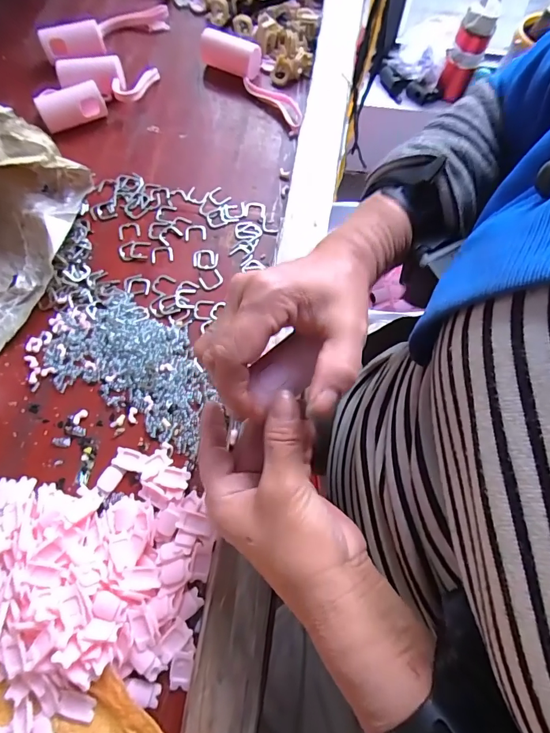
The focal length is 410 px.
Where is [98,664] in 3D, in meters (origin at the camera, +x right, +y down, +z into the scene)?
(-0.106, 0.179, 0.245)

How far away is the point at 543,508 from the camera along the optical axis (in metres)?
0.133

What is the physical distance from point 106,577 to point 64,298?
229 millimetres

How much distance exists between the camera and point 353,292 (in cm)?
21.1

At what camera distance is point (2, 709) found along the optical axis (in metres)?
0.254

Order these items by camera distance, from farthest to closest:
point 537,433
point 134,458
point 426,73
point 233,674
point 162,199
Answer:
point 426,73, point 162,199, point 134,458, point 233,674, point 537,433

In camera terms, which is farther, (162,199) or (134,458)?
(162,199)

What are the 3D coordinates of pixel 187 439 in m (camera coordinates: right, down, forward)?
(-0.067, 0.057, 0.314)

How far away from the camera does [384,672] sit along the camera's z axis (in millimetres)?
176

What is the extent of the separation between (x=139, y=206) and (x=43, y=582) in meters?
0.323

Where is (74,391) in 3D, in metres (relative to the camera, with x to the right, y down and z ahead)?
(-0.163, 0.020, 0.329)

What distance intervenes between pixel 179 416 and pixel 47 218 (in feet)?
0.665

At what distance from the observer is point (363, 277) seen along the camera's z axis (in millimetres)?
222

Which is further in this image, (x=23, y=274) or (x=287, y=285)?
(x=23, y=274)

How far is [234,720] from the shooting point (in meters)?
0.243

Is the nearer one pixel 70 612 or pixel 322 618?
pixel 322 618

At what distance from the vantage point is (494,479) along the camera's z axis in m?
0.148

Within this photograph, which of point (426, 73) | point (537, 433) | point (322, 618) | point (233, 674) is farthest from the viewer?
point (426, 73)

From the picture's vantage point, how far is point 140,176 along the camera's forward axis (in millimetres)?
405

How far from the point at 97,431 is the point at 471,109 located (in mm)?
350

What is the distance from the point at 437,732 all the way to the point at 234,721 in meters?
0.132

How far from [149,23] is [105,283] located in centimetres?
35.1

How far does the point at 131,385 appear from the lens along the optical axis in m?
0.328
